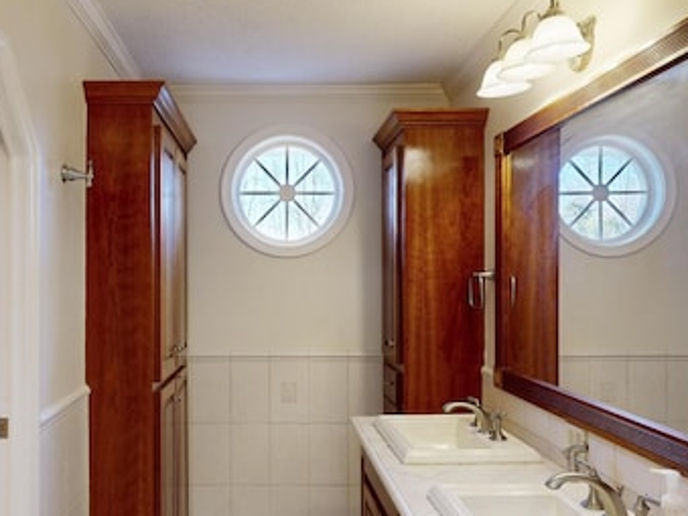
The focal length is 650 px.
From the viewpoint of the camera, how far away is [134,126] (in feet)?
7.93

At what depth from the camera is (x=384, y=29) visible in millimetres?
2687

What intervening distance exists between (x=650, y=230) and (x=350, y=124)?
82.1 inches

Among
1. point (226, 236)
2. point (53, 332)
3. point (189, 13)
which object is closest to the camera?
point (53, 332)

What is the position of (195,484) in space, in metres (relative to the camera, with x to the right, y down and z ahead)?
(-0.79, 1.21, 3.40)

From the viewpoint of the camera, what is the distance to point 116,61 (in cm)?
281

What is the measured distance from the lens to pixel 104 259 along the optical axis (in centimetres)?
239

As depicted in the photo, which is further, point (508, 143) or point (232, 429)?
point (232, 429)

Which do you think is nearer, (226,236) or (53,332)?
(53,332)

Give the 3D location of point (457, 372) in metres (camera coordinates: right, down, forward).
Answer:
(0.49, 0.50, 2.87)

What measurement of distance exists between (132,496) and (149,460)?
15 cm

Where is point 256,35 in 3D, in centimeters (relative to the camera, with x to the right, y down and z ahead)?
(-37, -92, 271)

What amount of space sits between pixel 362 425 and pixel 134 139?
4.65ft

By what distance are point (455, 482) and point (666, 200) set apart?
960mm

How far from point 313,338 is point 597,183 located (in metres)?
1.88

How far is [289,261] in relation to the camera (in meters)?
3.45

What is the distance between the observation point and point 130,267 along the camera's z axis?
2393mm

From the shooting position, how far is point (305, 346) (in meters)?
3.44

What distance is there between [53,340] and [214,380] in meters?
1.46

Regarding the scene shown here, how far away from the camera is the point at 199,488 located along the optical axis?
11.1 ft

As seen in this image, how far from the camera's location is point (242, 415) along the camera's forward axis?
11.2ft

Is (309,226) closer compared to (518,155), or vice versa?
(518,155)

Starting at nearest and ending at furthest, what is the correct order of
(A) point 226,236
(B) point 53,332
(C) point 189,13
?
(B) point 53,332, (C) point 189,13, (A) point 226,236
